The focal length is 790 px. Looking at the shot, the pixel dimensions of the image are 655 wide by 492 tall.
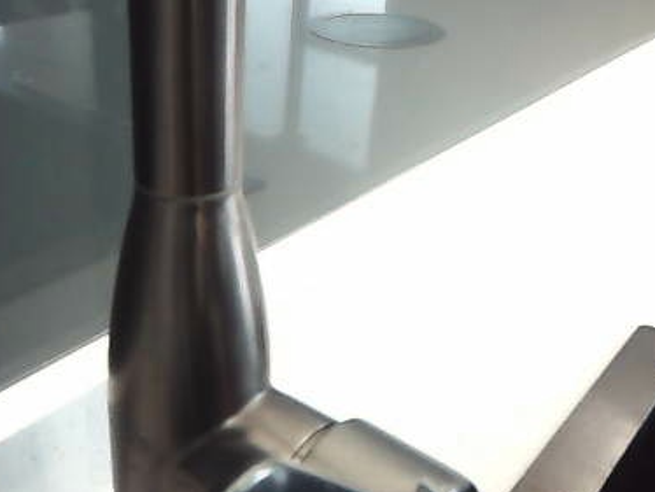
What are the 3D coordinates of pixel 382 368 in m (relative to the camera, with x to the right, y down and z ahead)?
(0.024, 0.053, 0.349)

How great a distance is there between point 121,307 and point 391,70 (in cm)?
24.2

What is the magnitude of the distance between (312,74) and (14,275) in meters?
0.156

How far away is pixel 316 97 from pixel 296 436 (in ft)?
0.642

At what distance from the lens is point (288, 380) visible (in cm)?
33.7

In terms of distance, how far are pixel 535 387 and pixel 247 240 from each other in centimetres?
20.1

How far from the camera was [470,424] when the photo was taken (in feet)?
1.055

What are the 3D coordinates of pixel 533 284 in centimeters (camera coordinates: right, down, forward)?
(10.6, 2.0, 42.2)

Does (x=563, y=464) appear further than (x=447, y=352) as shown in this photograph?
No

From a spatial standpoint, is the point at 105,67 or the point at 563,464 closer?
the point at 105,67

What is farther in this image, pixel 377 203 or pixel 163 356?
pixel 377 203

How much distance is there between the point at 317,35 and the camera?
0.331 meters

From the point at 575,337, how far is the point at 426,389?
0.286 feet

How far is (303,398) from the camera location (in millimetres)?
328

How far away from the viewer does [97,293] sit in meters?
0.272

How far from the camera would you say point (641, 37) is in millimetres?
690

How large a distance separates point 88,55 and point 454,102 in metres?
0.263

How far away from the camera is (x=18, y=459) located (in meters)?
0.236

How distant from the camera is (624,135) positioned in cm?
63.7

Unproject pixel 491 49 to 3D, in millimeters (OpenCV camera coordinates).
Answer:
(97, -116, 472)

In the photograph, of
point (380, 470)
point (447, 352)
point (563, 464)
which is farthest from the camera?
point (447, 352)

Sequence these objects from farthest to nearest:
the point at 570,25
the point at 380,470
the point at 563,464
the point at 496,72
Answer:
the point at 570,25
the point at 496,72
the point at 563,464
the point at 380,470

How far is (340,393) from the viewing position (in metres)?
0.332
